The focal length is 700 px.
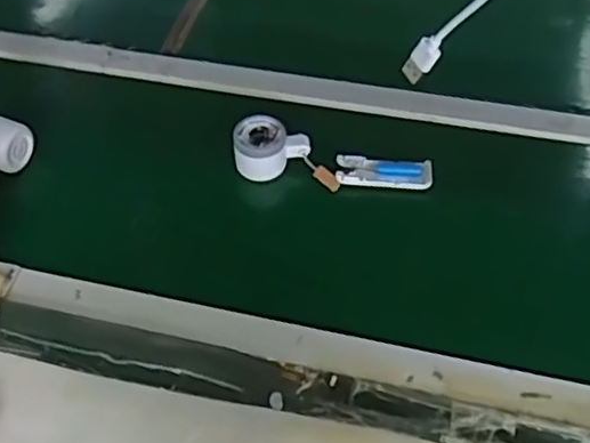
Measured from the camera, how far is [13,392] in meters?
0.635

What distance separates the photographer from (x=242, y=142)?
78.0 cm

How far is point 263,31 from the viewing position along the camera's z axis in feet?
3.747

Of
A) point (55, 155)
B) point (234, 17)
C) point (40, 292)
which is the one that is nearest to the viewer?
point (40, 292)

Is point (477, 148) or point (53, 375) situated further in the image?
point (477, 148)

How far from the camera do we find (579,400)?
2.077 ft

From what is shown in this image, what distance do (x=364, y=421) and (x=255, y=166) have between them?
0.310 meters

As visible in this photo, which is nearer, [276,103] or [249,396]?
[249,396]

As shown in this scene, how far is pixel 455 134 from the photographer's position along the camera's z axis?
87.2 centimetres

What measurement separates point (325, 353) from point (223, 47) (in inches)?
25.68

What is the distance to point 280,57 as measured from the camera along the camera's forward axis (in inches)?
45.61

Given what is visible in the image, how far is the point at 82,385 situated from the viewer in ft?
2.110

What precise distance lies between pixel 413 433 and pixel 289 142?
333 millimetres

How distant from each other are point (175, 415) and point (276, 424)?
0.301ft

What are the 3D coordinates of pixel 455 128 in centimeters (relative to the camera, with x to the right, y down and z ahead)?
(19.7, -11.5, 86.9)

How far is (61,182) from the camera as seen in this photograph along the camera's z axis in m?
0.825

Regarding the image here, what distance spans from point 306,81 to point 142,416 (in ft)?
1.555

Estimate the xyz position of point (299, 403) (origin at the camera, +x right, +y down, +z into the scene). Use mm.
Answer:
(4, 163, 633)

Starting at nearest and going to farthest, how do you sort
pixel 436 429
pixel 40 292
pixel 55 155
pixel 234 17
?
pixel 436 429, pixel 40 292, pixel 55 155, pixel 234 17

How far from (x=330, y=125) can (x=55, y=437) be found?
495 millimetres

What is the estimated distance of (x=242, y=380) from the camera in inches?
25.55

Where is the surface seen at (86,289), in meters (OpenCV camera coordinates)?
(-0.214, 0.069, 0.710)

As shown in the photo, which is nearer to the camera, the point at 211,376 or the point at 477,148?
the point at 211,376
